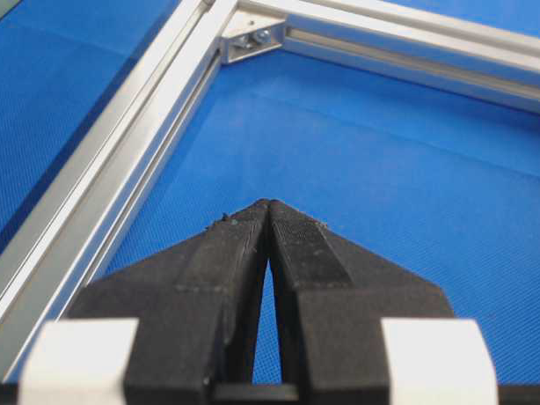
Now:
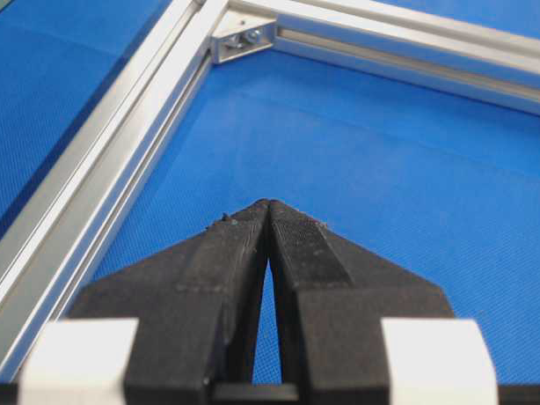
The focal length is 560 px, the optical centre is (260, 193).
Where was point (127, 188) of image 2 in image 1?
[137, 189]
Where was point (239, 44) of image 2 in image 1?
[248, 44]
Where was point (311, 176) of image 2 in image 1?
[319, 177]
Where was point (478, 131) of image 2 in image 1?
[487, 132]
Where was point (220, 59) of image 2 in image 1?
[229, 59]
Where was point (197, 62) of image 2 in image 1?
[206, 62]
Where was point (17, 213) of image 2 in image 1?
[27, 213]
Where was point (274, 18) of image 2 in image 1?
[283, 19]
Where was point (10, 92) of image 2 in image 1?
[20, 92]
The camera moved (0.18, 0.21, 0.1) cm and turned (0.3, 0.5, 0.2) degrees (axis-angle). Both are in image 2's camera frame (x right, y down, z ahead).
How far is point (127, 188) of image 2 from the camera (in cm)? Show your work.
In image 1: (137, 189)
Lens distortion: small
With the camera's turn undone = (137, 189) rotated by (-0.3, -0.5, -0.2) degrees = (132, 192)
Parallax in x = 132 − 127 = 5 px, too small to triangulate
Depth by eye ≈ 26.6 cm
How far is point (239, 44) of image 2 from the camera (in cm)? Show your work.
In image 1: (248, 44)
Lens distortion: small
With the camera's turn undone = (248, 44) rotated by (-0.3, -0.5, -0.2) degrees = (243, 47)
Parallax in x = 243 − 239 = 4 px, too small to triangulate
Depth by eye ≈ 33.0 cm
